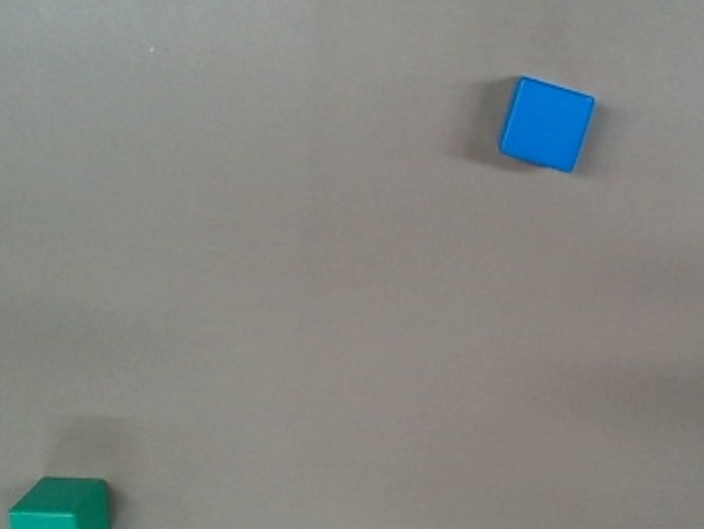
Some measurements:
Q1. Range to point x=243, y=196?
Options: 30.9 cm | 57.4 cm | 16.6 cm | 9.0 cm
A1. 57.4 cm

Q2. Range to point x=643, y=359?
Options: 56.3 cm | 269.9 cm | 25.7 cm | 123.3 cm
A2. 56.3 cm

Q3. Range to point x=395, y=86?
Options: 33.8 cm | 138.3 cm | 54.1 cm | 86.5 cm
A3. 54.1 cm

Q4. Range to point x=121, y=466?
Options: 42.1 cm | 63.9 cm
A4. 63.9 cm

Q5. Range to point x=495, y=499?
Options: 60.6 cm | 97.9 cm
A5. 60.6 cm

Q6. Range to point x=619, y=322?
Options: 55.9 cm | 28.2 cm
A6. 55.9 cm

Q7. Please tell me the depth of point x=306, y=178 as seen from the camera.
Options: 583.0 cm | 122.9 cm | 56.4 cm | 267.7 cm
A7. 56.4 cm

